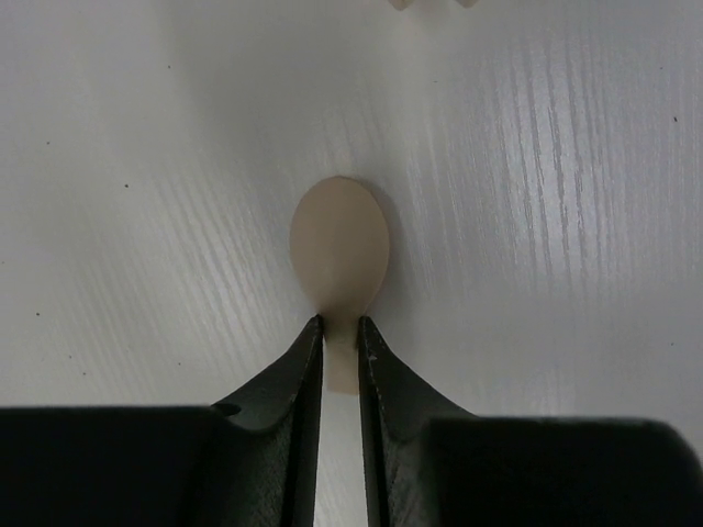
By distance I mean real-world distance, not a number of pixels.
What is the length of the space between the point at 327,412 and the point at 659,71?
151 mm

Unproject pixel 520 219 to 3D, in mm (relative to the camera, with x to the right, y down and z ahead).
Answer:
(52, -15, 131)

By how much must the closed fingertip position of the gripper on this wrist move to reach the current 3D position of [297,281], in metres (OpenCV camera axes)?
(-0.015, -0.015, 0.001)

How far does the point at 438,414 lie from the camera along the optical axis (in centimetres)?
7.4

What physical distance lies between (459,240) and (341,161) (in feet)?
0.148

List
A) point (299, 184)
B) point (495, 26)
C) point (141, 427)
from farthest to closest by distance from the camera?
point (299, 184) → point (495, 26) → point (141, 427)

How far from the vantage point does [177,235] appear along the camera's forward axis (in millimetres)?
153

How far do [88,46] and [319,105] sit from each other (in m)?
0.078

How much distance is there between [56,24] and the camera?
0.448 ft

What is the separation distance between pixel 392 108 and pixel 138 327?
4.96 inches

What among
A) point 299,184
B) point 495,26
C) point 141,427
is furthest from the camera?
point 299,184

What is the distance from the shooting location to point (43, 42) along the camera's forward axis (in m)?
0.139

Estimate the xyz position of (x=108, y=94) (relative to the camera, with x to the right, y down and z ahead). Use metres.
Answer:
(-0.081, -0.057, 0.141)

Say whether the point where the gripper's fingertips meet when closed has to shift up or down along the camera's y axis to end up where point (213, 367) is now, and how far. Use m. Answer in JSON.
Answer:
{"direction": "down", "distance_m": 0.019}

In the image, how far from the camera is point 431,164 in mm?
131

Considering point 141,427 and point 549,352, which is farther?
point 549,352

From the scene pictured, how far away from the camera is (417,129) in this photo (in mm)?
128

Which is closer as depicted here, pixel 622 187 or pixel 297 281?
pixel 622 187

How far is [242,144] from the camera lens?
139mm

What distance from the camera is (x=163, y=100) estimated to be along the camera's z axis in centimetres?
13.8

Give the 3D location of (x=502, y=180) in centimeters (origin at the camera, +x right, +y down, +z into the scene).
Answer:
(4.5, -2.6, 12.9)

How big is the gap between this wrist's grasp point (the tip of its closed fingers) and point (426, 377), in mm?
36

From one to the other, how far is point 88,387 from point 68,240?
0.065 m

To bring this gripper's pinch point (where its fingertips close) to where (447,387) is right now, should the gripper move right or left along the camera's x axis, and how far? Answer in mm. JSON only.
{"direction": "right", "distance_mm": 38}

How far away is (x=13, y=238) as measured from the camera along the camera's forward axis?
165 millimetres

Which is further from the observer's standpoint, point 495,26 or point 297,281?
point 297,281

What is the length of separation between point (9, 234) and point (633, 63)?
21.8cm
